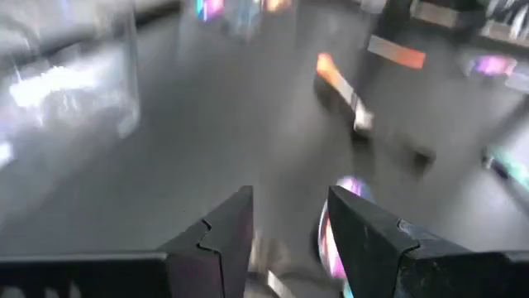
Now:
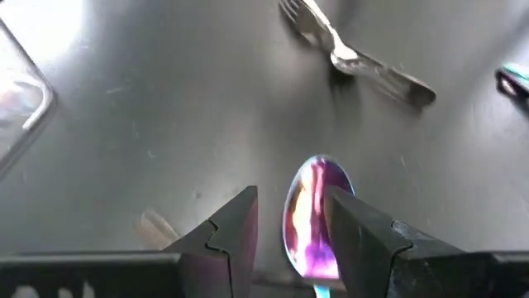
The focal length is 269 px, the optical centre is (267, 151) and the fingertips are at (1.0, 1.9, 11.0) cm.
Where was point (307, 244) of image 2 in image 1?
[335, 259]
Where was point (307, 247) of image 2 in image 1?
[335, 259]
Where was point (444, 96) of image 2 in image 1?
[442, 166]
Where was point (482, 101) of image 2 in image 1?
[472, 176]
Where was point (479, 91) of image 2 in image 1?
[472, 168]
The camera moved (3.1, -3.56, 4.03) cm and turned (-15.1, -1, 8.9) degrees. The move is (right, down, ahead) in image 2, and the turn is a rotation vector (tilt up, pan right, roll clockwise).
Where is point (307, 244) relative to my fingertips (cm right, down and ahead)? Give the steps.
Same point in image 1: (335, 259)
Lens distortion: small
With the camera's turn undone = (335, 259) rotated by (15.1, 1, -8.9) degrees = (345, 172)
Disparity in y = 172 - 244 = -72 px
Pixels from centre = 172 - 151 = 21 px
Depth = (focal length * move down - pixels from centre * move ahead) / disparity = (269 * (-3.56) - 21 * 4.03) / (-72) = (-957.64 - 84.63) / (-72) = -1042.27 / (-72) = 14.5 cm
Right of the camera = (x - centre x) * depth / focal length = (307 - 267) * 14.5 / 269 = 2.2 cm
Down from the camera = (y - centre y) * depth / focal length = (244 - 151) * 14.5 / 269 = 5.0 cm
From the fingertips = (right, down, depth) - fingertips = (2.2, 5.0, 14.5) - (1.0, 1.9, 11.0) = (1.2, 3.1, 3.5) cm
Between the fingers? no
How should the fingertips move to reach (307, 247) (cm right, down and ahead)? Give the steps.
Same point in image 1: (335, 259)
Lens distortion: small
With the camera's turn undone = (335, 259) rotated by (15.1, 1, -8.9) degrees = (345, 172)
Disparity in y = 172 - 247 = -75 px
Pixels from centre = 172 - 151 = 21 px
Depth = (focal length * move down - pixels from centre * move ahead) / disparity = (269 * (-3.56) - 21 * 4.03) / (-75) = (-957.64 - 84.63) / (-75) = -1042.27 / (-75) = 13.9 cm
Right of the camera = (x - centre x) * depth / focal length = (307 - 267) * 13.9 / 269 = 2.1 cm
Down from the camera = (y - centre y) * depth / focal length = (247 - 151) * 13.9 / 269 = 5.0 cm
From the fingertips = (right, down, depth) - fingertips = (2.1, 5.0, 13.9) - (1.0, 1.9, 11.0) = (1.1, 3.1, 2.9) cm
Between the fingers? no
